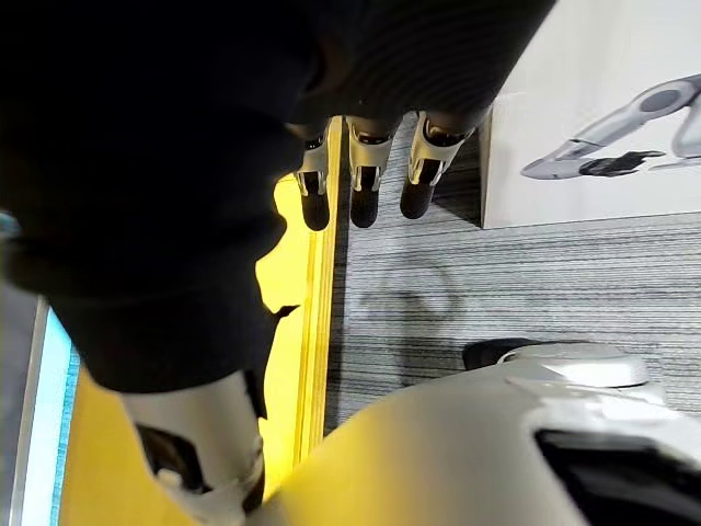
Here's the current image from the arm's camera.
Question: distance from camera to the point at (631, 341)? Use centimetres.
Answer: 45.1 cm

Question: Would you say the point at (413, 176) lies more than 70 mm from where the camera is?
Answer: Yes

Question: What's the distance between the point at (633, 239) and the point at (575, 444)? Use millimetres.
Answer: 516 mm

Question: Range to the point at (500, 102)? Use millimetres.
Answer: 271 mm

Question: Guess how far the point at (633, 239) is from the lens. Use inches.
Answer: 18.6 in

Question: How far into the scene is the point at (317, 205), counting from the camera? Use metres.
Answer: 0.154 m

